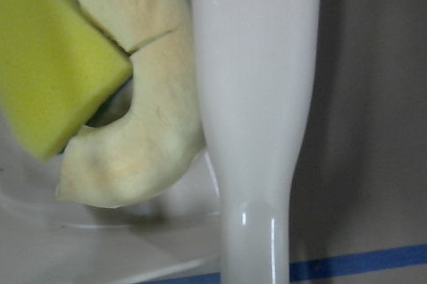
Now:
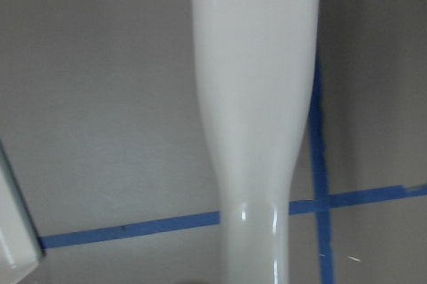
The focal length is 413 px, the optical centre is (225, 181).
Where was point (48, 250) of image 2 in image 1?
out of view
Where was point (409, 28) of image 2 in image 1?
out of view
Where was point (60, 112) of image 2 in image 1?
hidden
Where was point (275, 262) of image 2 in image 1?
moved
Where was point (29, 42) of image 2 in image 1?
out of view
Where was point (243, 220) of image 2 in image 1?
moved
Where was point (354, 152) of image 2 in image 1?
out of view
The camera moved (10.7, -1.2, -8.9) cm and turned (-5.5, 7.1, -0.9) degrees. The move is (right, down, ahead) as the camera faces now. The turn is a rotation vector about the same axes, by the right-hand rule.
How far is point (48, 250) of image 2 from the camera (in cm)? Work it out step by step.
In image 1: out of view, so can't triangulate
Estimated depth ≈ 29.5 cm
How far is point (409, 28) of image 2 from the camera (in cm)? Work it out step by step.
In image 1: out of view, so can't triangulate
Estimated depth ≈ 24.5 cm
